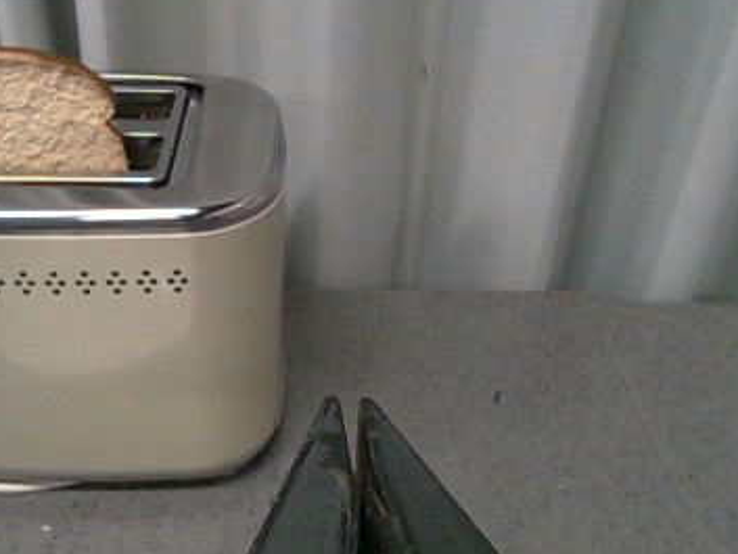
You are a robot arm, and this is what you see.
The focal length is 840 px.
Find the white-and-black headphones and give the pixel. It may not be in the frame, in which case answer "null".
null
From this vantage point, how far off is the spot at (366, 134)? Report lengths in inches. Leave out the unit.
22.4
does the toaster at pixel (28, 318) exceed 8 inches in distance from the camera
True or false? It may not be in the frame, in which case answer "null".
true
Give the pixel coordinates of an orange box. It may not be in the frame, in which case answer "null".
null
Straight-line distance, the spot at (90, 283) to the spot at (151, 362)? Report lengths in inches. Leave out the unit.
2.0
